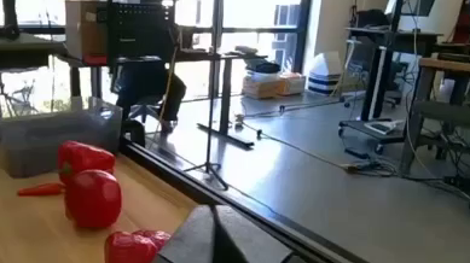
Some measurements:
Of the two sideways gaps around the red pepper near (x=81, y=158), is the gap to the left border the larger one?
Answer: no
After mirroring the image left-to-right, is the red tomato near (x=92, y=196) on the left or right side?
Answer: right
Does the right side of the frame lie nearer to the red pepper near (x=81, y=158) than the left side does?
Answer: no
